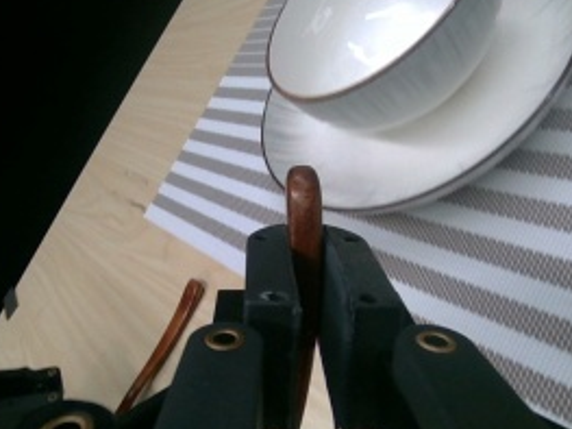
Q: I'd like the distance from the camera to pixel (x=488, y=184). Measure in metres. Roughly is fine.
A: Pixel (x=488, y=184) sits about 0.23 metres away.
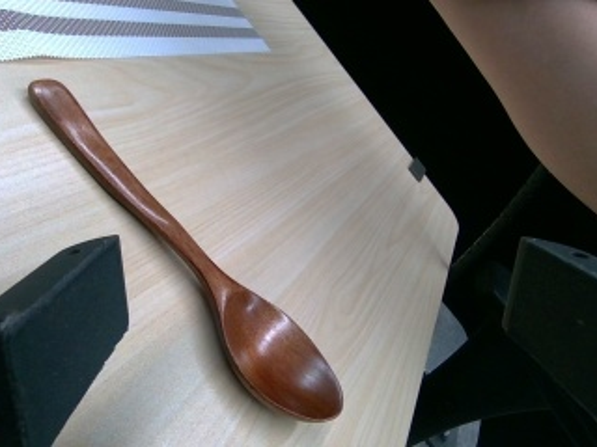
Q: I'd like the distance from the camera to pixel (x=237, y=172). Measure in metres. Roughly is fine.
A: Pixel (x=237, y=172) sits about 0.23 metres away.
